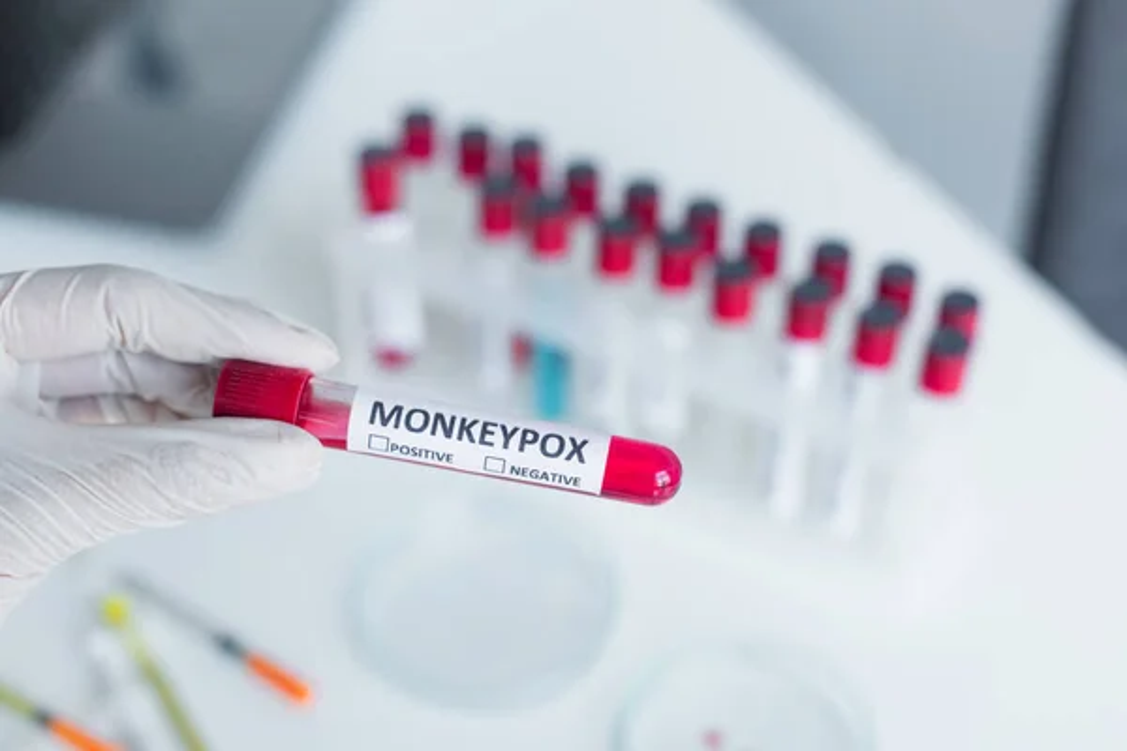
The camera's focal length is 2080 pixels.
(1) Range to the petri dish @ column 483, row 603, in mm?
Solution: Roughly 646 mm.
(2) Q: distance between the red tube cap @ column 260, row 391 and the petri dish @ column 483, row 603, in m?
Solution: Around 0.12 m, point to point.
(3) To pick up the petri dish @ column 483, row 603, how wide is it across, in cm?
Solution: My estimate is 8 cm.
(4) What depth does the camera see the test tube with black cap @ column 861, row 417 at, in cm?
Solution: The camera is 63 cm from the test tube with black cap @ column 861, row 417.
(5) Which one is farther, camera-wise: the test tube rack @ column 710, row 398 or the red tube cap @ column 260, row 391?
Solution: That's the test tube rack.
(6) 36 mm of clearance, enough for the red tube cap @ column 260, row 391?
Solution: yes
